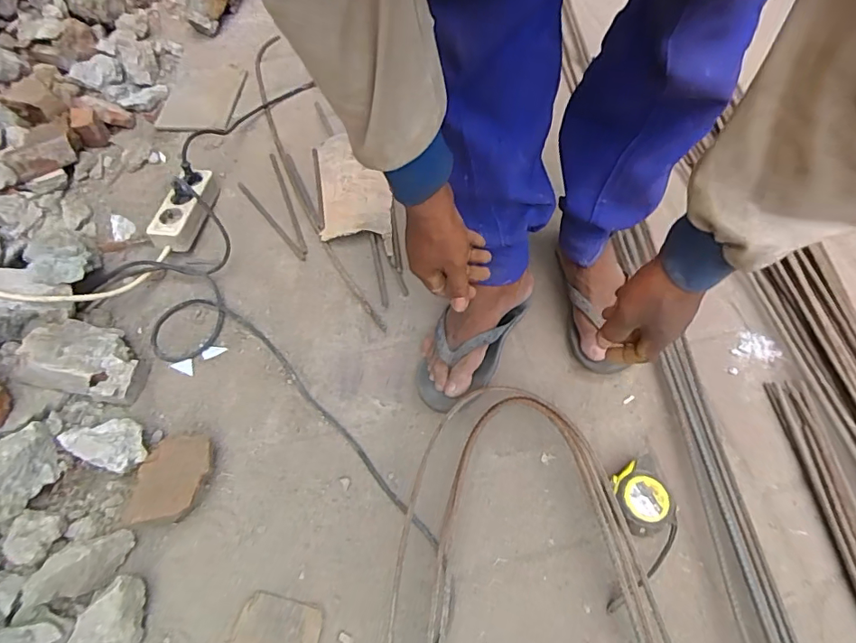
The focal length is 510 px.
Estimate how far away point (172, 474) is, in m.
0.613
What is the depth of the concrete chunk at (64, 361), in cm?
71.6
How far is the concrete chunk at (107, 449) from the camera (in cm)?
66.6
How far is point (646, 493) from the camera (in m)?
0.579
